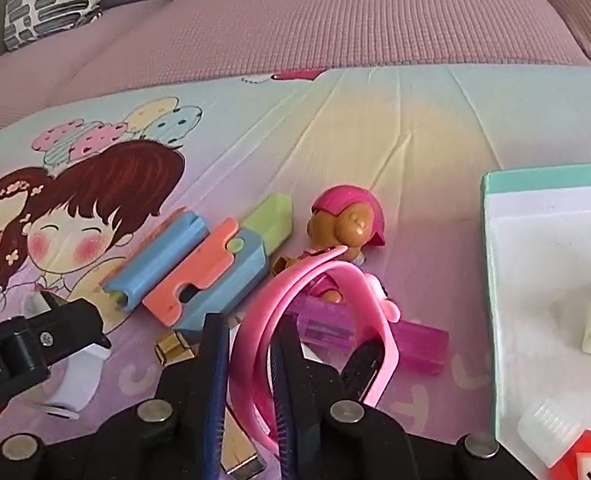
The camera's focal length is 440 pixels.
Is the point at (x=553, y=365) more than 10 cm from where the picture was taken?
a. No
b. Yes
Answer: b.
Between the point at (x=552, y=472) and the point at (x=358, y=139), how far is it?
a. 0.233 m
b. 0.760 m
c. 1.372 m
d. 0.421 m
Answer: a.
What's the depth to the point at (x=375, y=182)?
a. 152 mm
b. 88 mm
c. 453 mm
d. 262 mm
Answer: d.
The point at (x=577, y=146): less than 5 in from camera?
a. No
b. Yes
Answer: a.
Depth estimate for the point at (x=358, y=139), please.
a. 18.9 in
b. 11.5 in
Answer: b.
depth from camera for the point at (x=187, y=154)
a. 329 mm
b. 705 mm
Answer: a.
